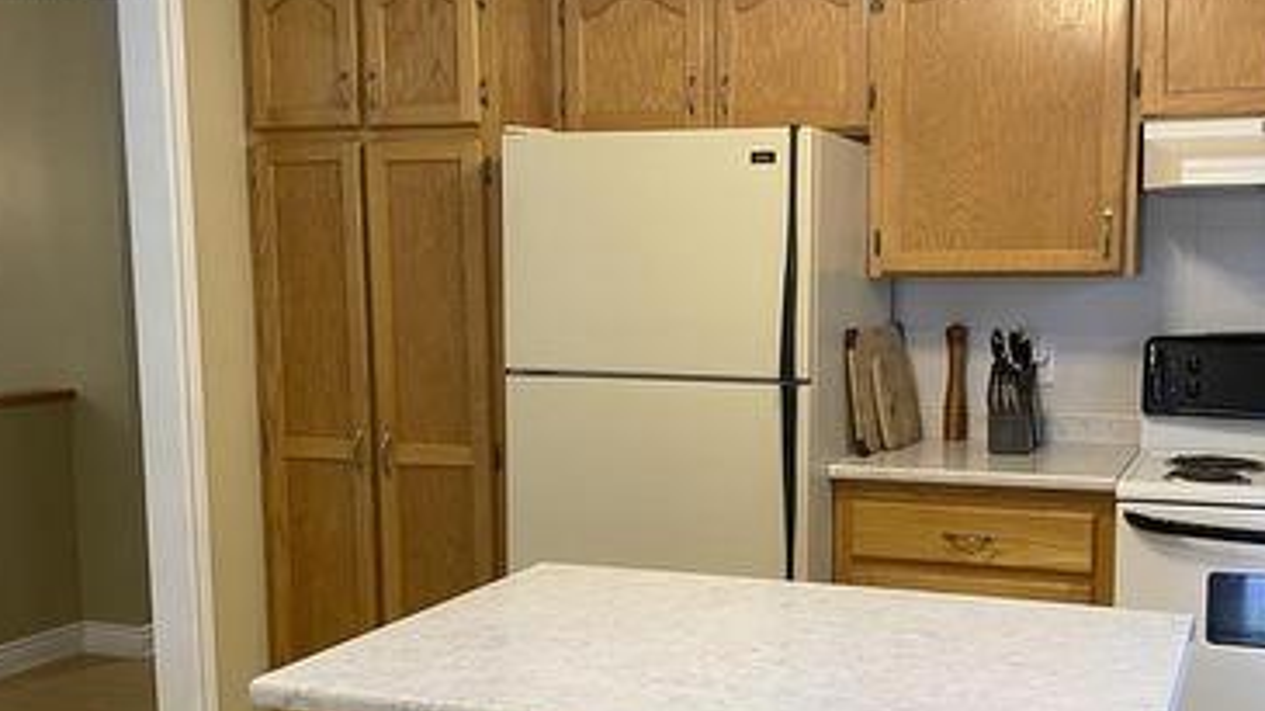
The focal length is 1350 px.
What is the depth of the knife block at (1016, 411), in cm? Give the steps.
Endpoints: (1011, 367), (1013, 456)
Physical size ~ 22.1 cm
Size in the image = sqrt((1013 - 1011)**2 + (456 - 367)**2) = 89 px
Depth = focal length * physical size / size in the image = 1350 * 22.1 / 89 = 335.2 cm
